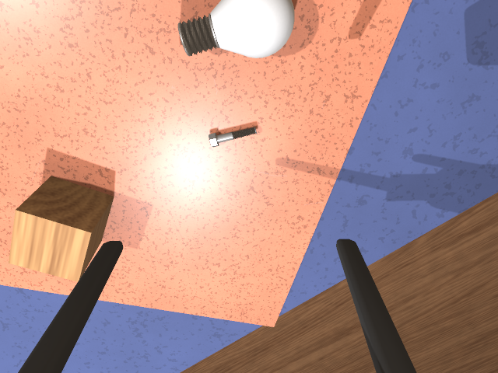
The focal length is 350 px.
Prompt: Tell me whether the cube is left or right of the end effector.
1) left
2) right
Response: 1

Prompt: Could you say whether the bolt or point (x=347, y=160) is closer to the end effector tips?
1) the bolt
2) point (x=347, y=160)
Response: 1

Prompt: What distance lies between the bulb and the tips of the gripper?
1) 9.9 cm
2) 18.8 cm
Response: 1

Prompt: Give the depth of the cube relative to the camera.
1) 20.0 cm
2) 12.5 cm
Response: 1

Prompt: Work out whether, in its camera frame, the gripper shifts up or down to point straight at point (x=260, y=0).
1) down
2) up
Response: 2

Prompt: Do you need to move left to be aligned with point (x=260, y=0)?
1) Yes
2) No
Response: 2

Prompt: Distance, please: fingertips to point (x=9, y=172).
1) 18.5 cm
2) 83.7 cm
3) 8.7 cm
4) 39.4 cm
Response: 1

